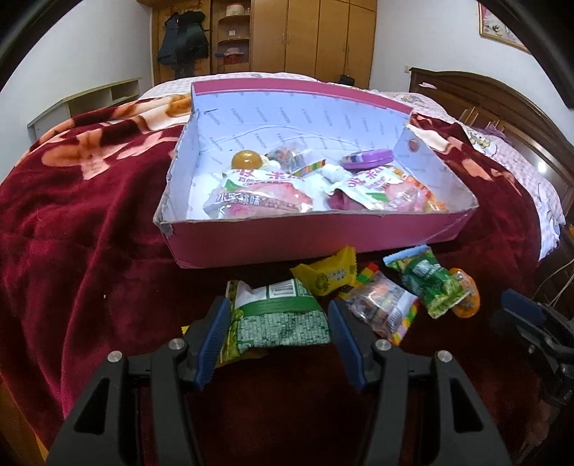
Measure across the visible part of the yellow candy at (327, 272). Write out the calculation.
Actual size ≈ 2.3 cm
Endpoints: (322, 259), (334, 290)
Size in pixels = sqrt((334 - 322)^2 + (290 - 259)^2) = 33 px
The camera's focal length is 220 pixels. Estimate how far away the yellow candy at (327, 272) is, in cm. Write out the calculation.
Distance = focal length * actual size / size in pixels = 220 * 2.3 / 33 = 15.3 cm
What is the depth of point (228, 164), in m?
0.220
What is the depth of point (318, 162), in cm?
21.7
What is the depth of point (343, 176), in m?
0.195
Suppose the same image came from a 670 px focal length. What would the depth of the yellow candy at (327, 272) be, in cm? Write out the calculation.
Distance = focal length * actual size / size in pixels = 670 * 2.3 / 33 = 46.7 cm
